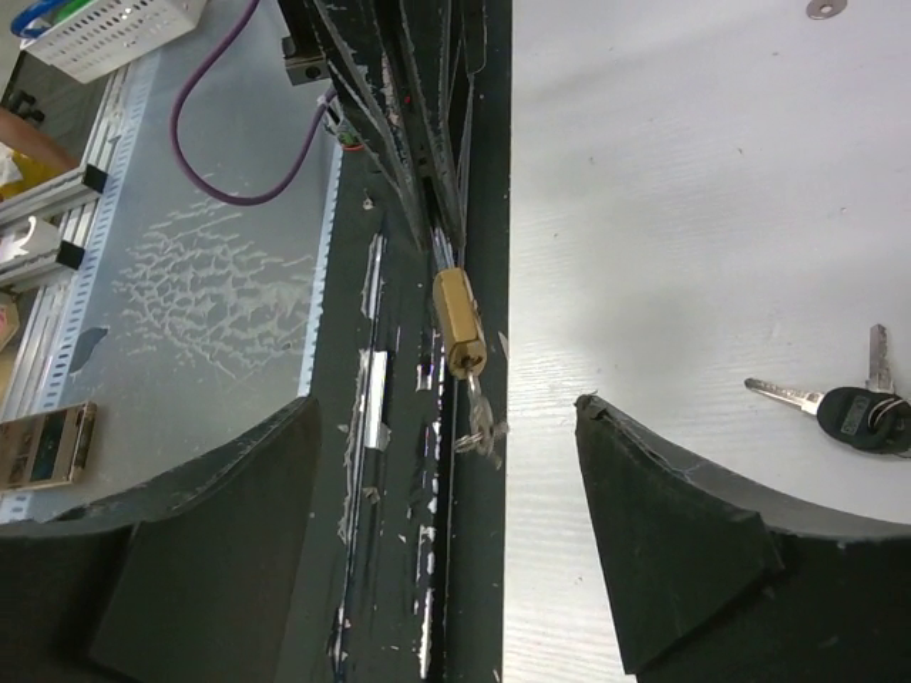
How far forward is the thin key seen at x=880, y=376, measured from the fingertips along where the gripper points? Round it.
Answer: Around 7 cm
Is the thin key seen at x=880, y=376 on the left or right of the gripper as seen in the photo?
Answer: Right
